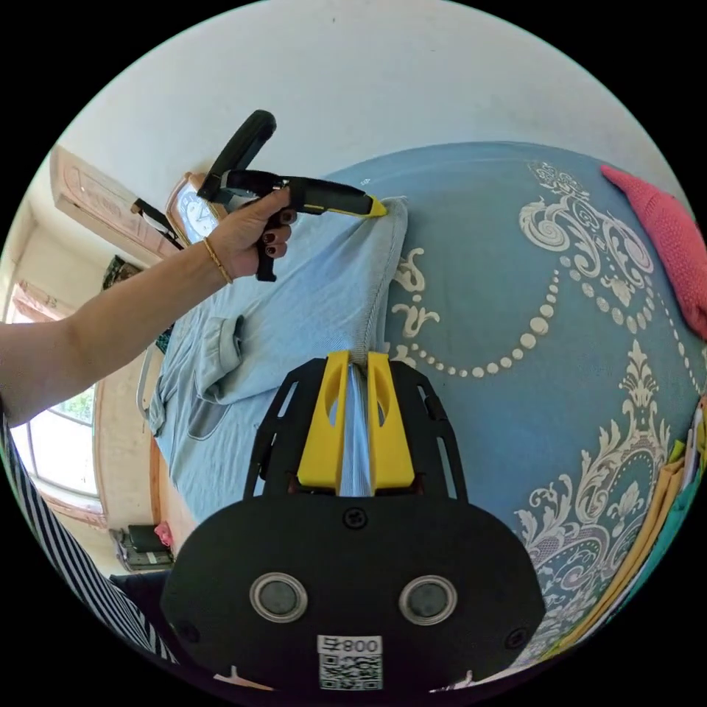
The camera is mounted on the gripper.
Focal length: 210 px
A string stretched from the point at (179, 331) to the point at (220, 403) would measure 63.2cm.
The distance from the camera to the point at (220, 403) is 39.3cm.
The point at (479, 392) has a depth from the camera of 18.9cm.
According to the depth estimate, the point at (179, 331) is 72.0cm from the camera.
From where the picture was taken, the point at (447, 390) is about 20.5cm away.
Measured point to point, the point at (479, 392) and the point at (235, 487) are 42.9cm apart.
